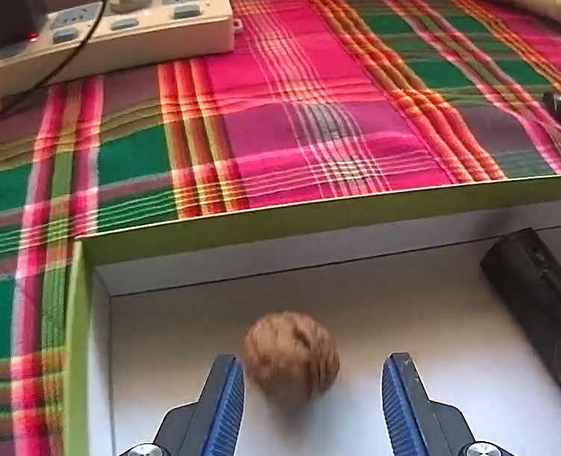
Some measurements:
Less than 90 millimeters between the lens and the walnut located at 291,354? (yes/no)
no
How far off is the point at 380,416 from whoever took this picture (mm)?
135 millimeters
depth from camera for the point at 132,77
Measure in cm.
26.4 centimeters
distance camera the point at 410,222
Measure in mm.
161 millimeters
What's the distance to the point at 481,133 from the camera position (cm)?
23.1 centimeters
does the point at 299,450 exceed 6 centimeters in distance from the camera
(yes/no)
yes
